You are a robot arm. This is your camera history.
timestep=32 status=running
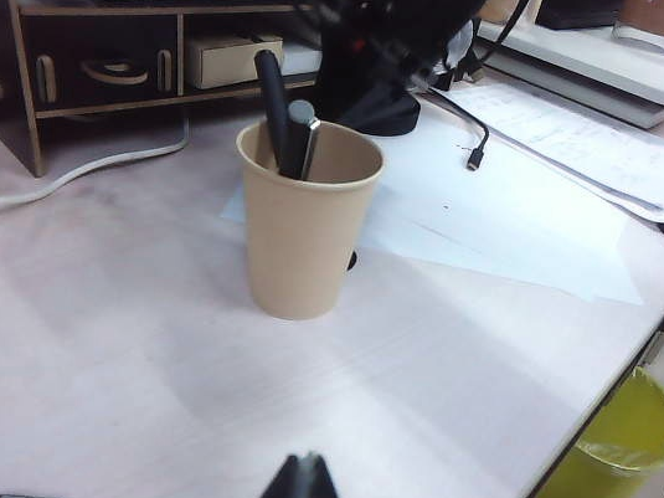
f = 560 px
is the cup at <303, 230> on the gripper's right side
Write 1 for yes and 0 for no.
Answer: 0
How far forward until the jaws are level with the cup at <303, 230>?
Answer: roughly 17.9 centimeters
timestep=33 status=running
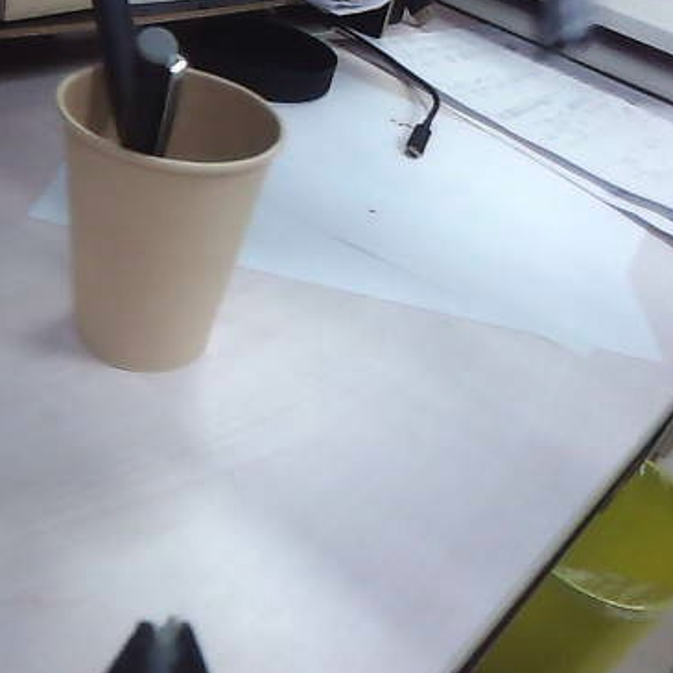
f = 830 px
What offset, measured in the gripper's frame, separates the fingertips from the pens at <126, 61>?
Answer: 2.9 centimeters left, 2.5 centimeters up and 18.8 centimeters forward
